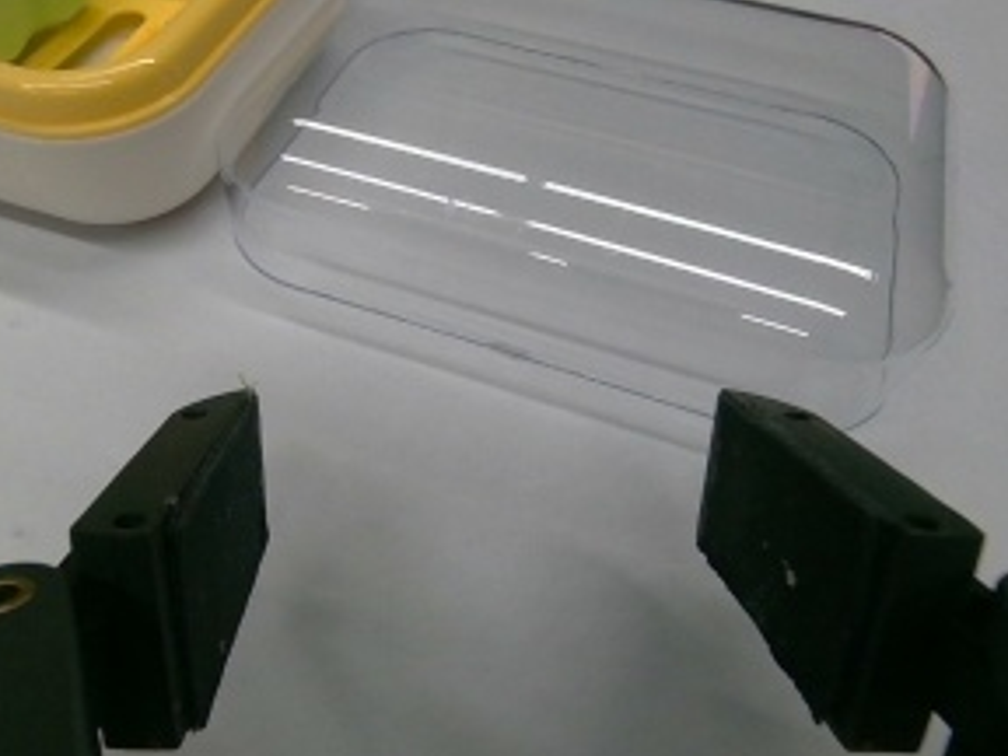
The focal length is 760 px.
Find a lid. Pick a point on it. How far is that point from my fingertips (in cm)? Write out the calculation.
Where the fingertips would meet: pixel (479, 460), depth ≈ 11.2 cm
Lid: pixel (624, 204), depth ≈ 16.0 cm
Forward = object depth − fingertip depth = 16.0 − 11.2 = 4.8 cm
Right of the fingertips ≈ 3.5 cm
Down from the fingertips ≈ -5.1 cm
Straight-line distance = √(forward² + right² + down²) = √(4.8² + 3.5² + (-5.1)²) = 7.8 cm
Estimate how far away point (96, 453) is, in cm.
12.7
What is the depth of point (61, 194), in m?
0.14
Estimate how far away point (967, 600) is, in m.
0.07
